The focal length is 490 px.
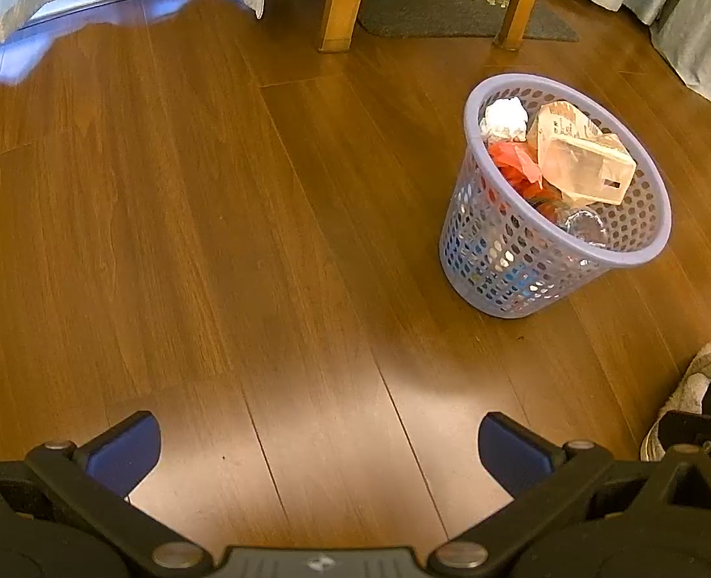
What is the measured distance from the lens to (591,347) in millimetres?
606

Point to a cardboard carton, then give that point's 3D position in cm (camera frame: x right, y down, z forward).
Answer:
(585, 155), at (22.1, -12.7, 41.9)

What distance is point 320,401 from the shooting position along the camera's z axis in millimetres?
490

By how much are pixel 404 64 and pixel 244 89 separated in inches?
11.29

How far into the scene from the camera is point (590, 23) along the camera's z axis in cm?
109.4

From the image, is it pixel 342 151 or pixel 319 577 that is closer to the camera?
pixel 319 577

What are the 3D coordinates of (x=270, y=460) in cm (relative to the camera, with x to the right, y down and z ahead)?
(-8.1, 16.7, 45.3)

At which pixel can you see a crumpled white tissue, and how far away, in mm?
(505, 118), 453 mm

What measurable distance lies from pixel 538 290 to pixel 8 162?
712mm

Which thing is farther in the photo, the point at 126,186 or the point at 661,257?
the point at 661,257

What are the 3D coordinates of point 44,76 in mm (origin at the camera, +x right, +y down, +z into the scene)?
(-513, -363, 642)

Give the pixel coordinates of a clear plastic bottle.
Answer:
[582, 224]

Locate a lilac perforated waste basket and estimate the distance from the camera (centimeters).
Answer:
(501, 275), 49.6 centimeters

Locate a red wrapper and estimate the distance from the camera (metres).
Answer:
(517, 162), 0.439 metres

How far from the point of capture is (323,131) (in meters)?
0.667

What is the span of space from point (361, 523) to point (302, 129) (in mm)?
513

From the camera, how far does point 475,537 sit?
65mm

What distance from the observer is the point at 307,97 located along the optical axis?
2.293ft

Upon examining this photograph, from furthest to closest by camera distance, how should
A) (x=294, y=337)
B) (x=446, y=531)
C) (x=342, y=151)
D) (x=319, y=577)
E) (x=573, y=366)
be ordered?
1. (x=342, y=151)
2. (x=573, y=366)
3. (x=294, y=337)
4. (x=446, y=531)
5. (x=319, y=577)

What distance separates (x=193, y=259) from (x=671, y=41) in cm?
145.7

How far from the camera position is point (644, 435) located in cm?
56.5

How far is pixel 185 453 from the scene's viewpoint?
43.9 cm
